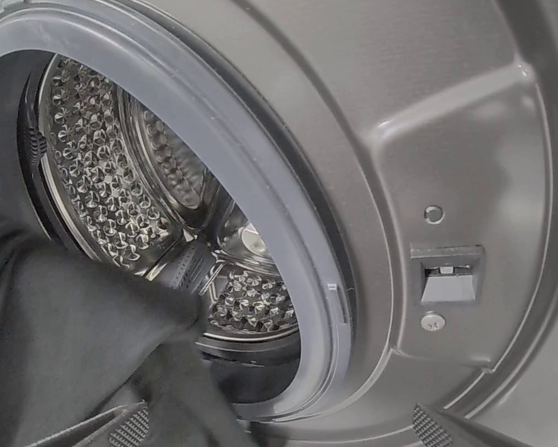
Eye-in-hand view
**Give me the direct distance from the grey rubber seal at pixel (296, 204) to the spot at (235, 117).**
approx. 2.9 cm

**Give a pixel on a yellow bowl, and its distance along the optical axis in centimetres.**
yellow bowl not visible

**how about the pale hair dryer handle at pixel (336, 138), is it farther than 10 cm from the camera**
can't see any pale hair dryer handle

